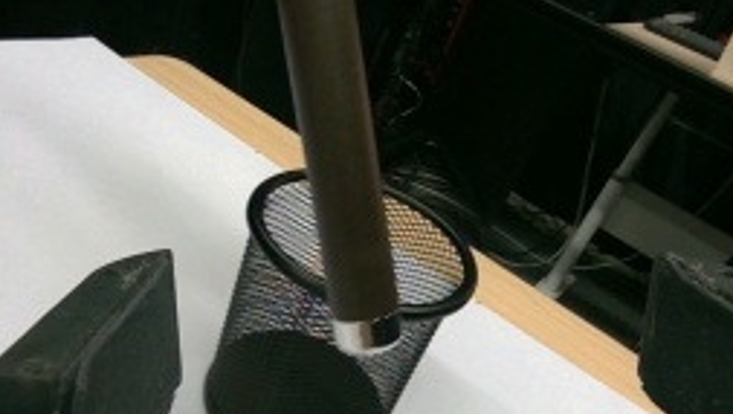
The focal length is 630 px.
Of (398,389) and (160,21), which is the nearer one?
(398,389)

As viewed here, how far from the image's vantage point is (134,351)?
7.6 cm

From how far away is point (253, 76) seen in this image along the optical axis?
152.9 centimetres

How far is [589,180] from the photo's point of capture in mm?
1789

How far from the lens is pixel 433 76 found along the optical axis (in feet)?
6.74

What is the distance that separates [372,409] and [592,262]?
66.97 inches

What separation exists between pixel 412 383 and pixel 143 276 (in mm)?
255

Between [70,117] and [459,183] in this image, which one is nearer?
[70,117]

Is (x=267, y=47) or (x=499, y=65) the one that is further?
(x=499, y=65)

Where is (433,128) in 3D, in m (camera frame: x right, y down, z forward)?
(0.222, -0.259, 2.136)

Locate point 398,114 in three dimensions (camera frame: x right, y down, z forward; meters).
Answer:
(0.102, -0.296, 2.055)

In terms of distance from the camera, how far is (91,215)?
345 mm

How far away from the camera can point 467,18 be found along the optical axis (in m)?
1.95

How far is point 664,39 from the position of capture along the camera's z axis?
1.30 metres

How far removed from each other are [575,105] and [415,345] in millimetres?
1670

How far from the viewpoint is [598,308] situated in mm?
1772

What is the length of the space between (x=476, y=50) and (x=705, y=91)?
3.313ft
